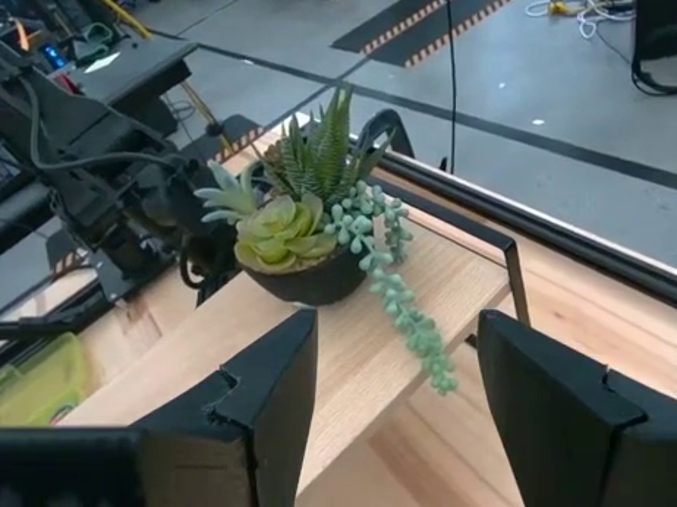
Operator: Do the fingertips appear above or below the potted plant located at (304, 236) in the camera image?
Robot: Below.
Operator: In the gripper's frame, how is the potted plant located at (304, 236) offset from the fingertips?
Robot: 4.7 cm left, 5.0 cm down, 20.5 cm forward.
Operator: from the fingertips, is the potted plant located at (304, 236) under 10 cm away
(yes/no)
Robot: No.
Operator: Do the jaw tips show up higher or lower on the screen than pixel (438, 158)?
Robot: Lower.
